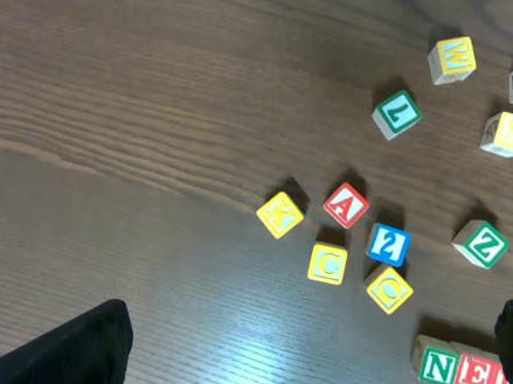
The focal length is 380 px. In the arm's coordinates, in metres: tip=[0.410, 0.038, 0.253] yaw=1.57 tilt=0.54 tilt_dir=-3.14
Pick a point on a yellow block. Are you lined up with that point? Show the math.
Yellow block: at (328, 258)
Where the gripper would land: (309, 248)
Gap right in the image ≈ 0.016 m
Gap up in the image ≈ -0.006 m
Image right, in the arm's axes = (cos(yaw), sin(yaw)) = (cos(1.57), sin(1.57)) = (0.001, 1.000)
Image up, in the arm's axes = (-sin(yaw), cos(yaw)) = (-1.000, 0.001)
Move = gap right × image right + gap up × image up = 0.016 × (0.001, 1.000) + (-0.006) × (-1.000, 0.001) = (0.006, 0.016) m
Target = tip + move = (0.410, 0.038) + (0.006, 0.016) = (0.416, 0.054) m
Length of the move = √(0.006² + 0.016²) = 0.017 m
Lined up (within 0.02 m)? 0.017 < 0.02, so yes
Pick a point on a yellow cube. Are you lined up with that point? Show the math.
Yellow cube: at (279, 215)
Where the gripper would land: (309, 248)
Gap right in the image ≈ -0.026 m
Gap up in the image ≈ 0.030 m
Image right, in the arm's axes = (cos(yaw), sin(yaw)) = (cos(1.57), sin(1.57)) = (0.001, 1.000)
Image up, in the arm's axes = (-sin(yaw), cos(yaw)) = (-1.000, 0.001)
Move = gap right × image right + gap up × image up = -0.026 × (0.001, 1.000) + 0.030 × (-1.000, 0.001) = (-0.030, -0.026) m
Target = tip + move = (0.410, 0.038) + (-0.030, -0.026) = (0.380, 0.012) m
Length of the move = √((-0.030)² + (-0.026)²) = 0.040 m
Lined up (within 0.02 m)? 0.040 ≥ 0.02, so no
